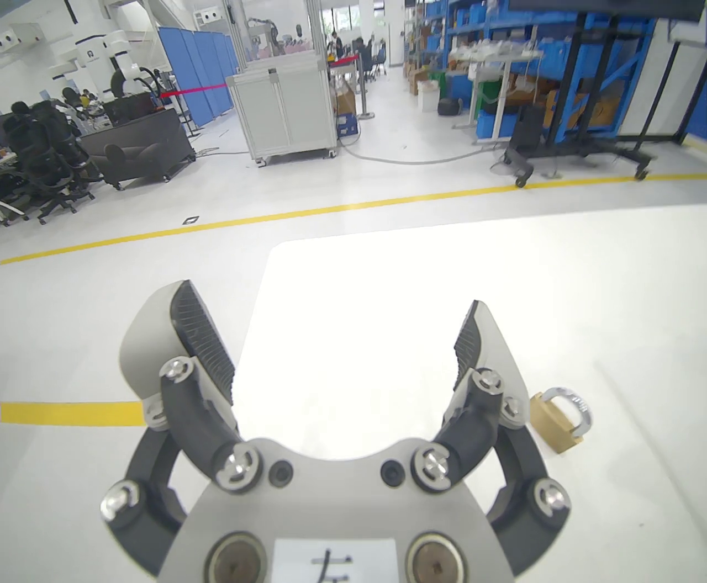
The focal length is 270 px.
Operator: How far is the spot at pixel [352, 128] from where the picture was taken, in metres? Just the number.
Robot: 3.39
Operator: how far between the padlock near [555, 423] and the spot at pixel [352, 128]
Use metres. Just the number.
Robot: 3.89
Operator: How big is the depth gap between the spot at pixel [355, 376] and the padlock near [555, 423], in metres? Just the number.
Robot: 0.08
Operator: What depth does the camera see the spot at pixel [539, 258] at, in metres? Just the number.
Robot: 0.38
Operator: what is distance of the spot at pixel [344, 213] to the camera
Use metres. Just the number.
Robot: 1.98
